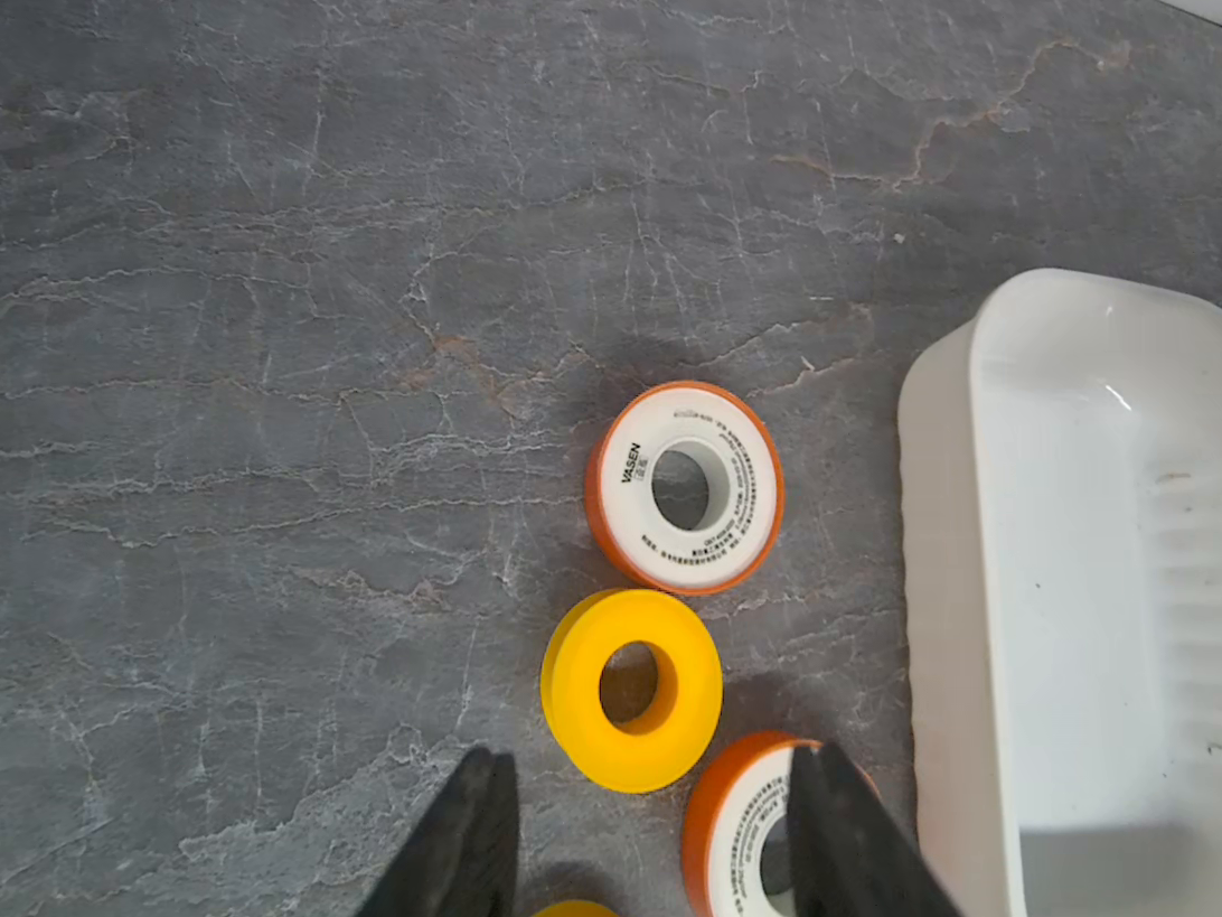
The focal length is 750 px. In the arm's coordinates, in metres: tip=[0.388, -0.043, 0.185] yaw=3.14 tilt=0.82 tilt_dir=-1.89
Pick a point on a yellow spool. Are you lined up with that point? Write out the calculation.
Yellow spool: at (631, 756)
Going straight down, the gripper lands at: (486, 665)
Error right in the image: about 0.044 m
Error up in the image: about -0.025 m
Image right, in the arm's axes = (cos(yaw), sin(yaw)) = (cos(3.14), sin(3.14)) = (-1.000, 0.002)
Image up, in the arm's axes = (-sin(yaw), cos(yaw)) = (-0.002, -1.000)
Move = error right * image right + error up * image up = 0.044 * (-1.000, 0.002) + (-0.025) * (-0.002, -1.000) = (-0.044, 0.025) m
Goal = tip + move = (0.388, -0.043) + (-0.044, 0.025) = (0.344, -0.018) m
Distance to move = sqrt((-0.044)^2 + 0.025^2) = 0.051 m
Lined up (within 0.02 m)? 0.051 >= 0.02, so no
